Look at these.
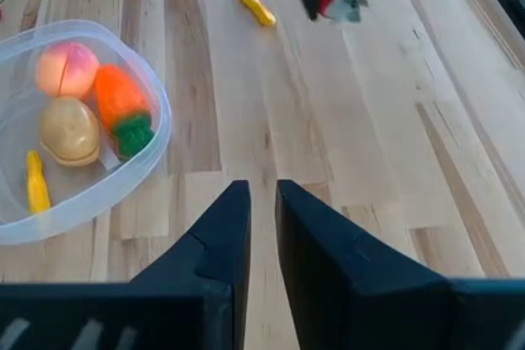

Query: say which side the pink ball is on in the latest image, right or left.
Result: left
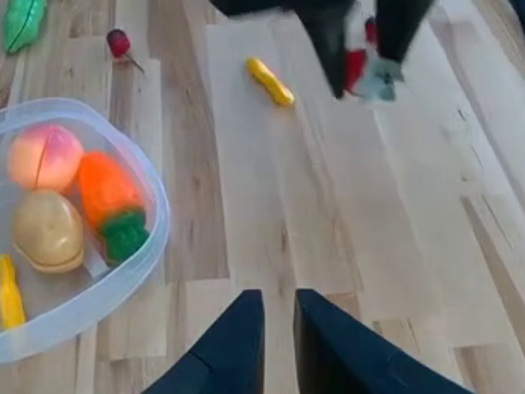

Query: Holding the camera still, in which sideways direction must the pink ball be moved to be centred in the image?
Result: right
